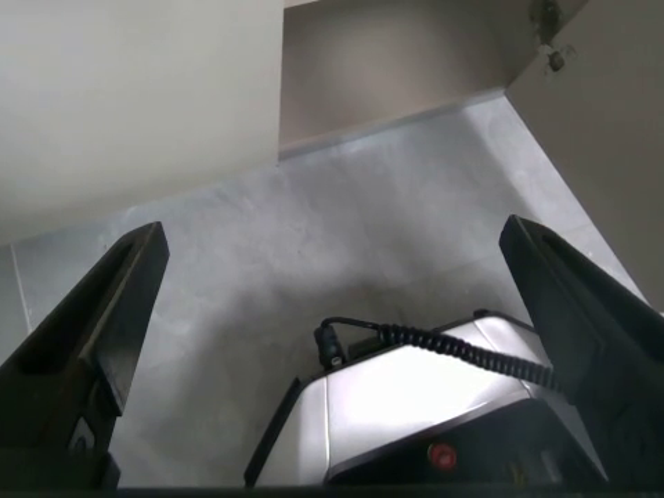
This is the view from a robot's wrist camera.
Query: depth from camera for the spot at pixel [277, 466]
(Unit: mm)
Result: 453
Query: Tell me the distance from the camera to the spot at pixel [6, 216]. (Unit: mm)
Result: 501
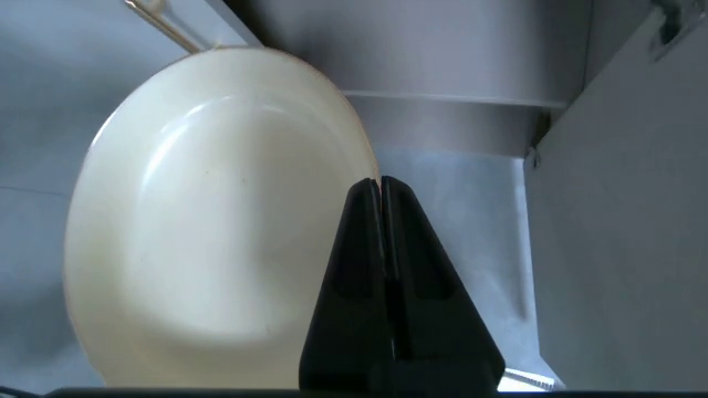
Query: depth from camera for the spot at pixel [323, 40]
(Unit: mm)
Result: 571
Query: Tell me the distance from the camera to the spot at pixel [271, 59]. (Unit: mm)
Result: 156
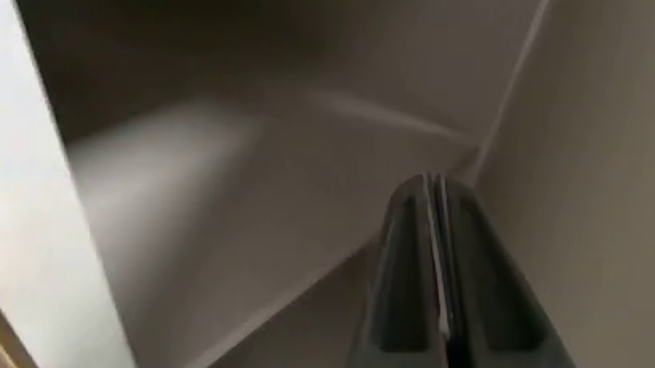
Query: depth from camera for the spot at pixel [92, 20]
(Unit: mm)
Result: 612
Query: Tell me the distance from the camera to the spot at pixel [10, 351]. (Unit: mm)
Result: 159
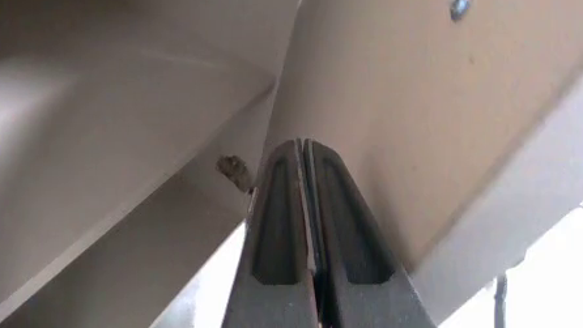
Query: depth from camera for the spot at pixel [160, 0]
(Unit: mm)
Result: 499
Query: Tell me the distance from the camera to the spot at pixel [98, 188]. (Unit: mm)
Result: 333
